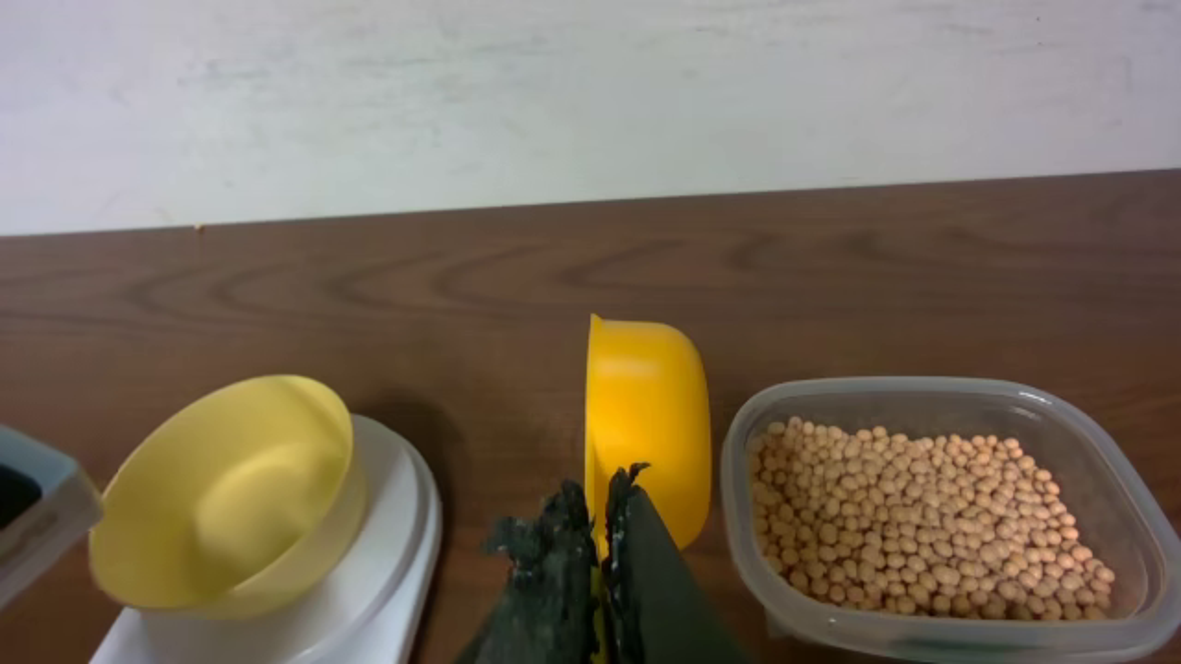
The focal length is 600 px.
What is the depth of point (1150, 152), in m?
0.491
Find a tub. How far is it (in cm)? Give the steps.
Position in the image: (1121, 484)
Edges: (726, 520), (1167, 520)
Apparent span = 1167 - 726 = 441 px
True span ~ 16.2 cm
Distance = focal length * true span / apparent span = 600 * 16.2 / 441 = 22.0 cm
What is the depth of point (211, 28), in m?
0.463
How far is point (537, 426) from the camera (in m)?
0.379
